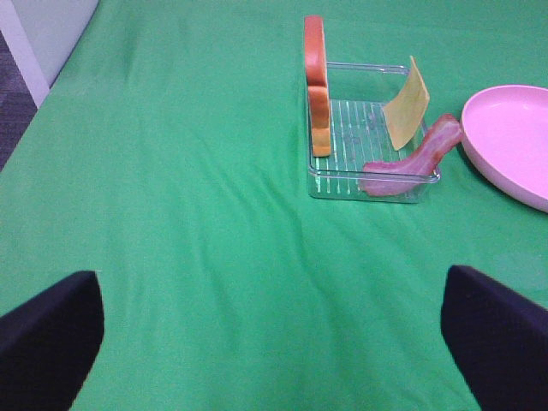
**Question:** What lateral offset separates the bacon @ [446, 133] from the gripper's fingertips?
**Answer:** 180 mm right

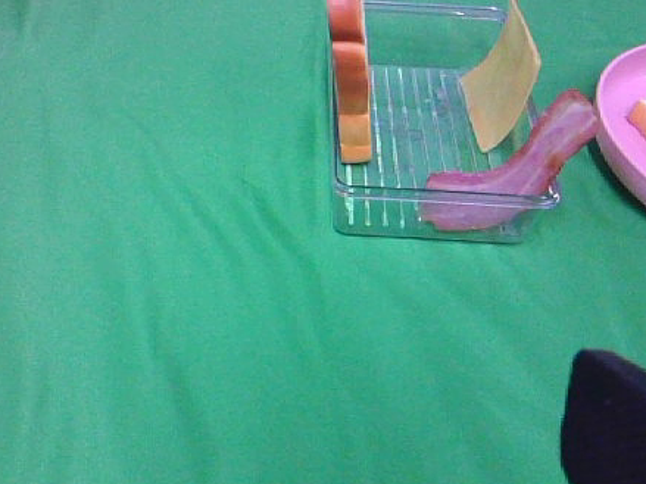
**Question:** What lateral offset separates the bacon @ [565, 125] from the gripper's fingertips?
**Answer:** 178 mm right

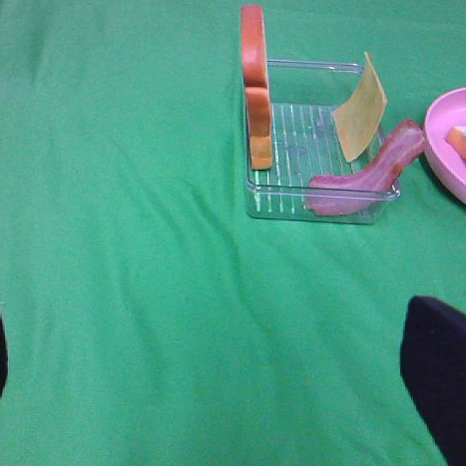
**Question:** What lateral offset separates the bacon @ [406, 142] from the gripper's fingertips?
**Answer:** 180 mm right

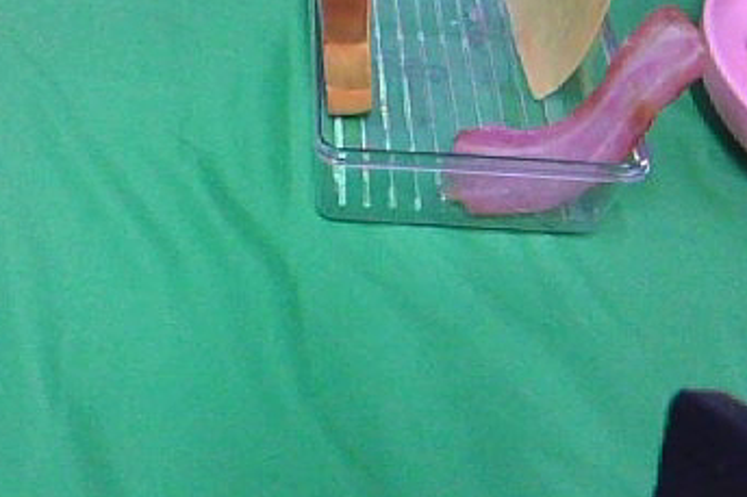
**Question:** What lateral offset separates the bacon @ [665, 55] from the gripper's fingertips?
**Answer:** 180 mm right

